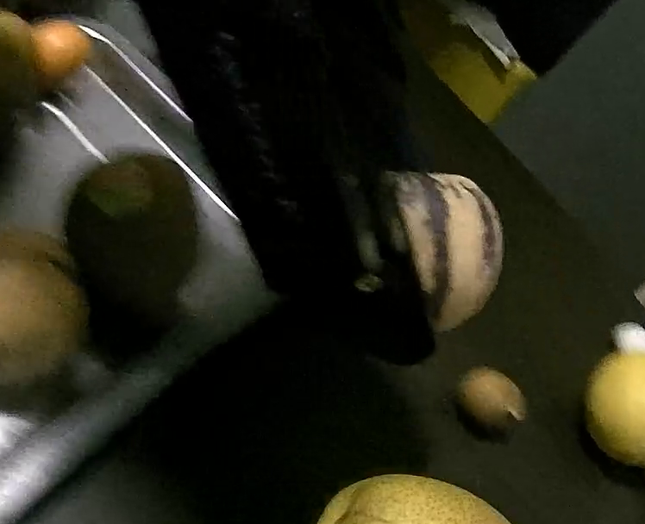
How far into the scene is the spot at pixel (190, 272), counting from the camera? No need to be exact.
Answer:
Its depth is about 24cm.
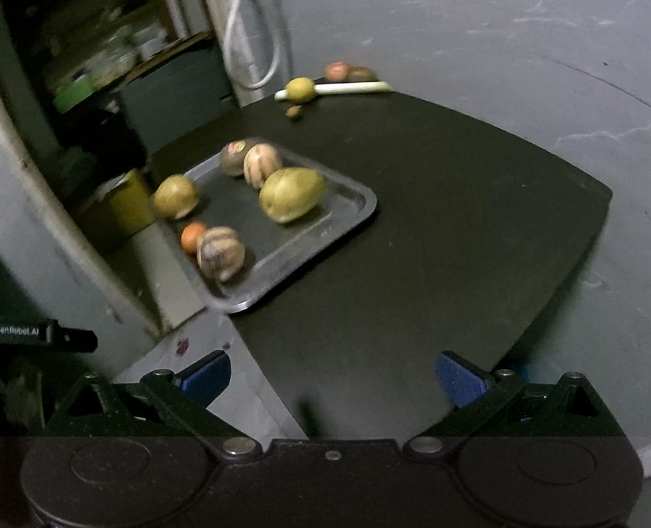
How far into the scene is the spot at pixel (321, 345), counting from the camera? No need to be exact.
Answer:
Its depth is about 24cm.
